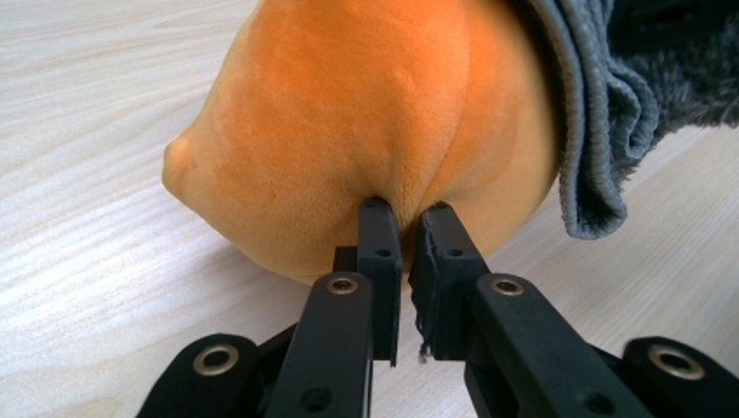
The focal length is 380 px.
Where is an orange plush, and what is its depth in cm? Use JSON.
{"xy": [379, 100], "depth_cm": 10.6}
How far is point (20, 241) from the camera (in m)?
0.155
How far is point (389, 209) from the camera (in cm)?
9.8
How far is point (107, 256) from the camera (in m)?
0.159
